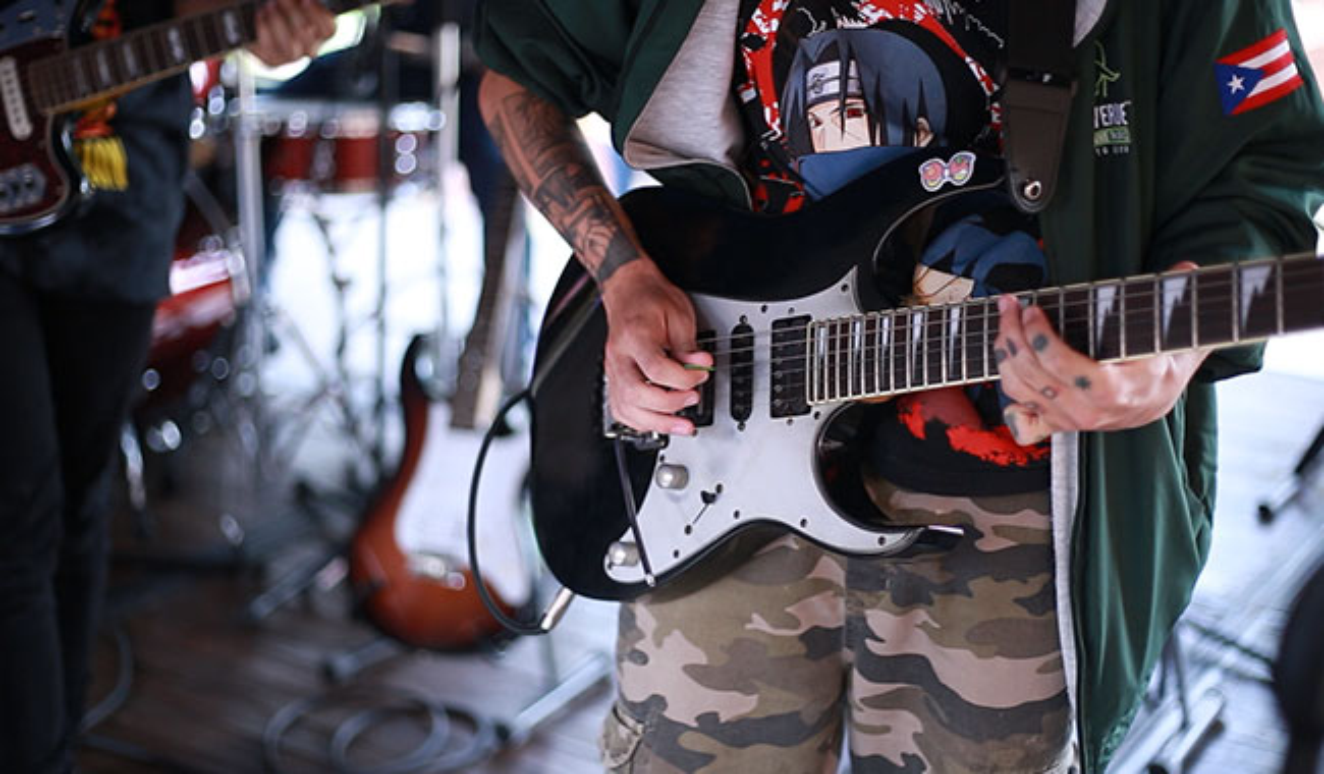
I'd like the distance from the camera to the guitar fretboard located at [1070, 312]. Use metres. roughly 1.49 metres
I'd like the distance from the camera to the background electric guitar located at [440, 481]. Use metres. roughly 2.73 metres
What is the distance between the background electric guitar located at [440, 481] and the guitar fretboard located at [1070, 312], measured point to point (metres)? roughly 1.39 metres
